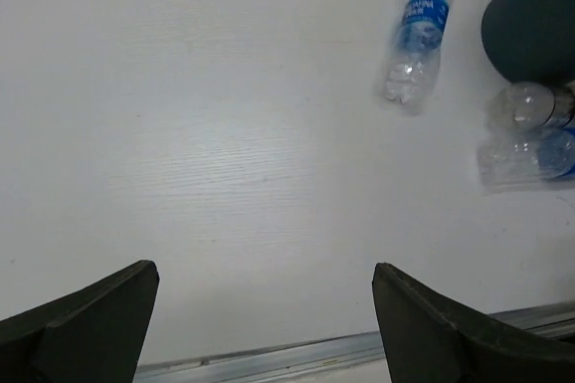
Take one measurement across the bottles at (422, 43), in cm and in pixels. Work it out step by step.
Real size ≈ 6.5 cm
Edges: (392, 36), (439, 47)
Size in the image = sqrt((439 - 392)^2 + (47 - 36)^2) = 48 px
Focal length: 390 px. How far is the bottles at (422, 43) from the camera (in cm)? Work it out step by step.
Distance from the camera = focal length * real size / size in the image = 390 * 6.5 / 48 = 52.8 cm
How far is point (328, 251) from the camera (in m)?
0.488
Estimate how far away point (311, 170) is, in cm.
49.8
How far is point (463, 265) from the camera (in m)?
0.512
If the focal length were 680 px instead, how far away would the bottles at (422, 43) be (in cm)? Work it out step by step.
Distance from the camera = focal length * real size / size in the image = 680 * 6.5 / 48 = 92.1 cm
